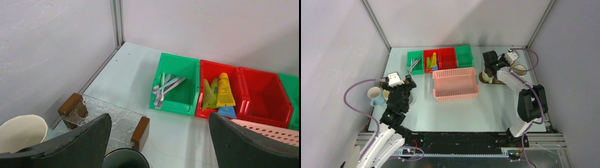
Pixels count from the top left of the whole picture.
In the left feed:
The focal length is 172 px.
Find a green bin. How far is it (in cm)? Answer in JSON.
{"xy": [174, 108], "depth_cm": 45.0}
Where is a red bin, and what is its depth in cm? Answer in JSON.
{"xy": [199, 111], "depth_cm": 44.6}
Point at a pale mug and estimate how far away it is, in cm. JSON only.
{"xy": [16, 133], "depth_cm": 30.8}
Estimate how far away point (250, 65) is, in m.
0.641
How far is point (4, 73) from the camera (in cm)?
31.7
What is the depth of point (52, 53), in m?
0.409
